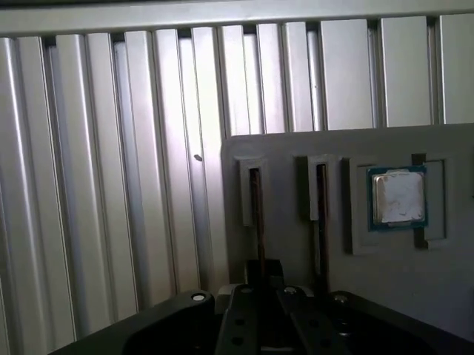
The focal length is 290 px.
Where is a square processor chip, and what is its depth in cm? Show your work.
Location: (397, 199)
Edge pixels: (396, 168), (399, 228)
Apparent size = √((399 - 396)² + (228 - 168)²) = 60 px
Real size ≈ 3.5 cm
Depth = focal length × real size / apparent size = 290 × 3.5 / 60 = 16.9 cm
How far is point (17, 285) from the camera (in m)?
0.174
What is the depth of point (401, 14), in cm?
18.3
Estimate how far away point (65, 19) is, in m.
0.169
